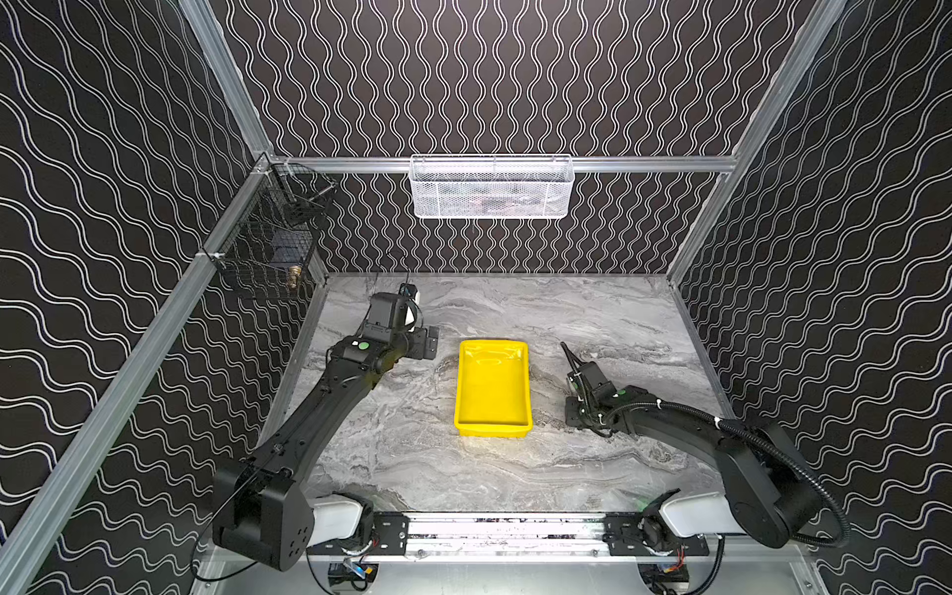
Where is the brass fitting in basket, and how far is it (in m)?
(294, 270), 0.829 m
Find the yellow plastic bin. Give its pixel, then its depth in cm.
(494, 398), 93.0 cm
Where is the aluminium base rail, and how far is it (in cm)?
(559, 535), 77.2 cm
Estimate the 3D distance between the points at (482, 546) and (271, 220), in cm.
95.1
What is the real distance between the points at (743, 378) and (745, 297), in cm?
49.2
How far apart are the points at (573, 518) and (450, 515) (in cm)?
26.3
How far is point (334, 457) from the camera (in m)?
0.86
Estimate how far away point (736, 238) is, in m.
0.96
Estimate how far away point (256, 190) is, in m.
0.85
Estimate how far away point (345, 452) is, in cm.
87.0
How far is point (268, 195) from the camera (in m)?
0.98
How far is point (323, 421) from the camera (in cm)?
47.5
